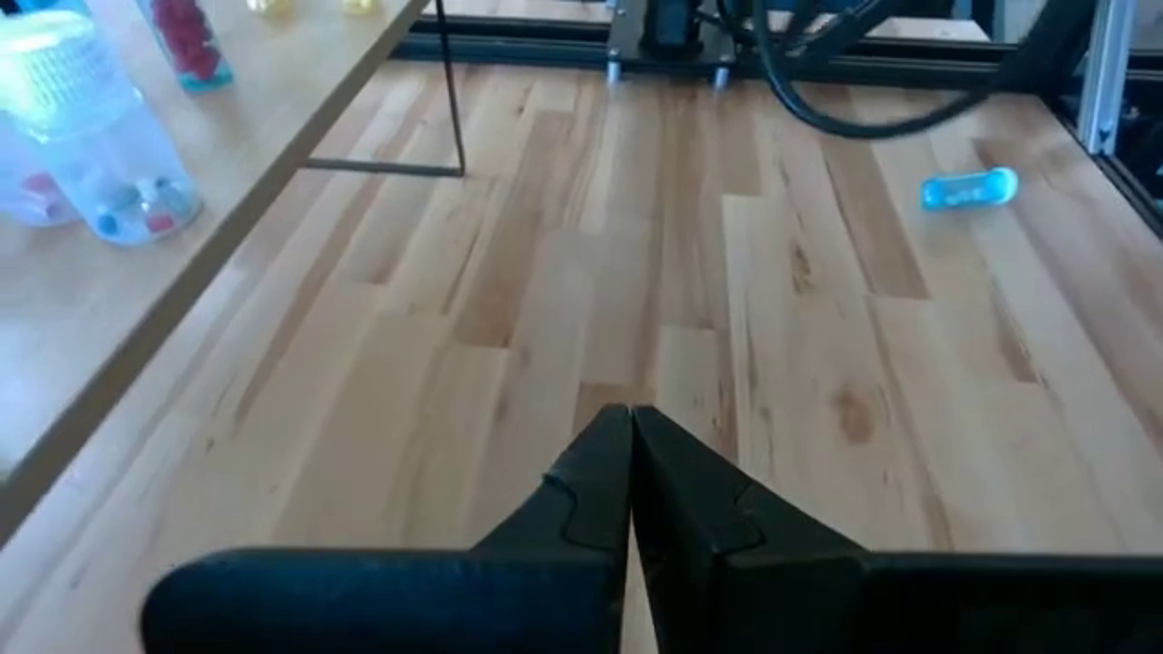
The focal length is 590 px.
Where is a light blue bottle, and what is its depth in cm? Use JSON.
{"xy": [984, 189], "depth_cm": 43.6}
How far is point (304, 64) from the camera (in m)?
0.280
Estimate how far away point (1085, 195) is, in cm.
45.7
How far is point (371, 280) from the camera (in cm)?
39.0
